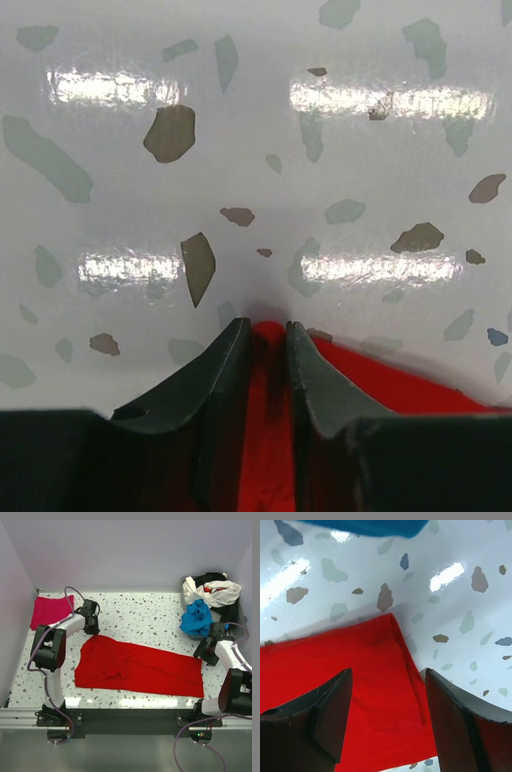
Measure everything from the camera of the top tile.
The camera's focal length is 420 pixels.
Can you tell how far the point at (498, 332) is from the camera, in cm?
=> Approximately 15.8 centimeters.
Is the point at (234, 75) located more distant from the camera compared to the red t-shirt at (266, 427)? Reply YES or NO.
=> NO.
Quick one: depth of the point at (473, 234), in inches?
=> Approximately 5.7 inches.
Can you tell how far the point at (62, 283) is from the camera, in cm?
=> Approximately 14.7 centimeters.
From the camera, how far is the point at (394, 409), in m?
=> Approximately 0.160 meters.
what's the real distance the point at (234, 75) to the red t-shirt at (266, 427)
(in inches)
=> Approximately 4.8 inches.
